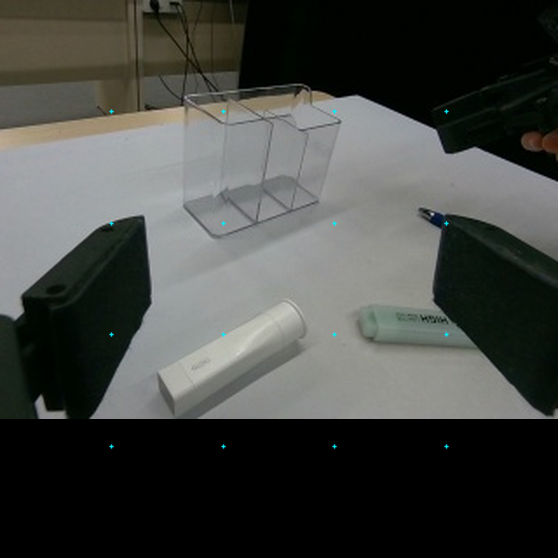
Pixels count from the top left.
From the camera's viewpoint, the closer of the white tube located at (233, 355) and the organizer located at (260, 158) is the white tube.
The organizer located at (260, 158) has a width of 5.3 inches.
